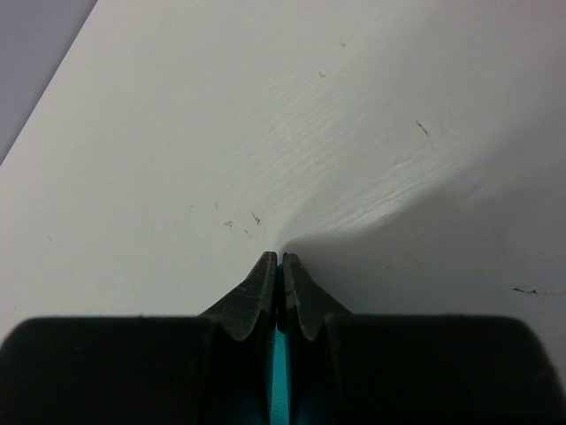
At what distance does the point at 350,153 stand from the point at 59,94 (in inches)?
8.50

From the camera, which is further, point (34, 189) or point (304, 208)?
point (34, 189)

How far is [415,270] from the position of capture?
4.88 inches

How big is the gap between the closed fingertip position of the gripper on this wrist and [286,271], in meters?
0.028

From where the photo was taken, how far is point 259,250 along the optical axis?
0.159 m

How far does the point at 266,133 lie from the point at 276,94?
0.055 feet

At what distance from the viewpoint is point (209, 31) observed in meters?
0.165

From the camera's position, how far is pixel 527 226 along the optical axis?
0.346 ft

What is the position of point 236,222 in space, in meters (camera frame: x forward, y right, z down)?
(0.165, -0.021, 0.005)

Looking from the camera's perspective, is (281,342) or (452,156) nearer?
(452,156)

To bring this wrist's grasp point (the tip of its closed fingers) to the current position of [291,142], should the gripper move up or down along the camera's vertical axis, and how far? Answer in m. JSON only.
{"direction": "up", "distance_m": 0.047}

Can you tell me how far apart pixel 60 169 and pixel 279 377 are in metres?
0.207

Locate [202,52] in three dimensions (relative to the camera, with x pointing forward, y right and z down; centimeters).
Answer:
(16.8, -3.8, -7.7)

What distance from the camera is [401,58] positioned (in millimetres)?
121

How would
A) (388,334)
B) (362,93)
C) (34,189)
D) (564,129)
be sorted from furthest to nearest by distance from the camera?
1. (34,189)
2. (362,93)
3. (564,129)
4. (388,334)

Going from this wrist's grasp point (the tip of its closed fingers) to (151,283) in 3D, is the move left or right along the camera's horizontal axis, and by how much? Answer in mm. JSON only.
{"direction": "left", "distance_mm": 72}

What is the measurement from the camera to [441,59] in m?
0.114

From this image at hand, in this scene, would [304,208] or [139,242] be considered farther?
[139,242]

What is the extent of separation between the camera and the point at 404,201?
0.407 feet

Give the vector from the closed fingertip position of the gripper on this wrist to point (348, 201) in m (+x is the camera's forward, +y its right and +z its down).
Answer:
(-0.014, 0.029, -0.023)

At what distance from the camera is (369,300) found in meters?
0.134

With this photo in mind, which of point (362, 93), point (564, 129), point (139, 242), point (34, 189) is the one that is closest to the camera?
point (564, 129)

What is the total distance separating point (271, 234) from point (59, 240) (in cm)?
18.7

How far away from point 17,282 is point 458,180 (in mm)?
346

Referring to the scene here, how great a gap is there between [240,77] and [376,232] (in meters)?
0.091

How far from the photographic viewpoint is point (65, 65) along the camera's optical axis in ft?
0.760

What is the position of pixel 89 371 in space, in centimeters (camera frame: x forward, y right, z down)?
(3.0, -1.7, 1.4)
